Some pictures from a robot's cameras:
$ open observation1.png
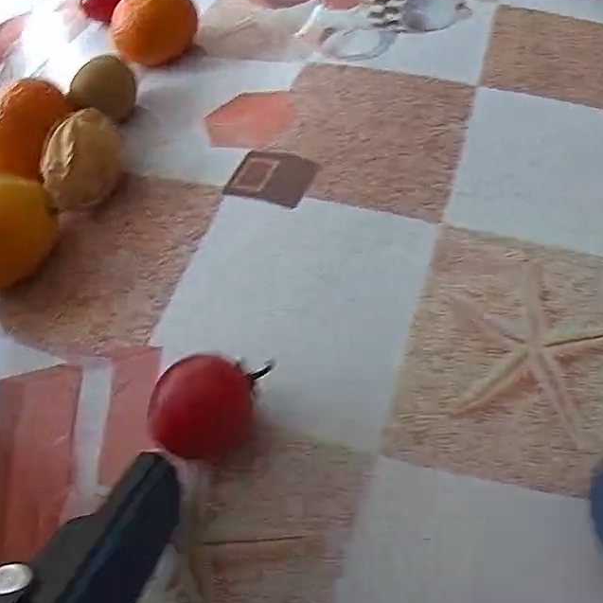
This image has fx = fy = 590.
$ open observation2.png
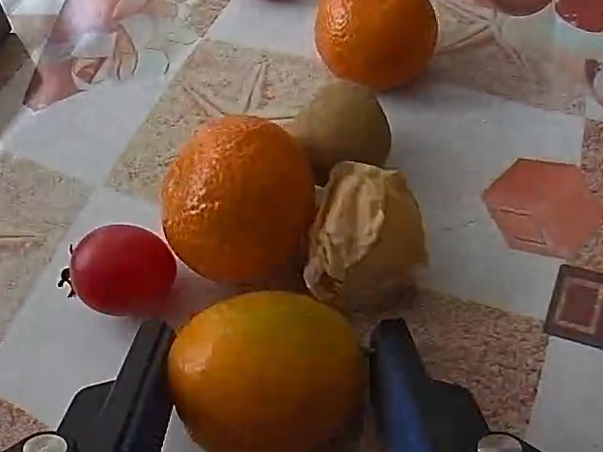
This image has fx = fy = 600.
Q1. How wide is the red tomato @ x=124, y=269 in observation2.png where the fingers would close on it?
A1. 2.5 cm.

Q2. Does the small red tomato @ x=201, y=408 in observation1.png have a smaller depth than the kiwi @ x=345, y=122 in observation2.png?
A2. Yes.

